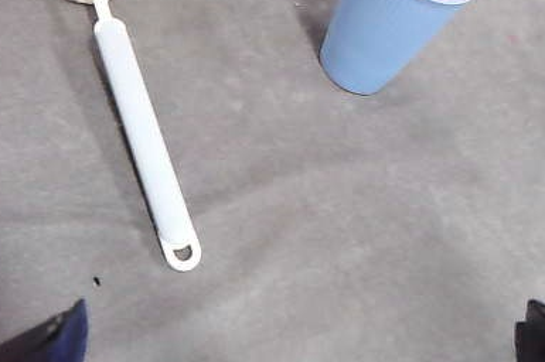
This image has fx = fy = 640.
**Question:** how far are the fingertips from the brush? No need to be exact.
**Answer:** 0.27 m

**Question:** Alignment to the cup, two components please: lateral and vertical. No need to be exact.
**Answer:** 0.06 m to the right, 0.04 m up

**Question:** What forward distance along the approach axis separates the fingertips from the cup? No need to be exact.
**Answer:** 0.30 m

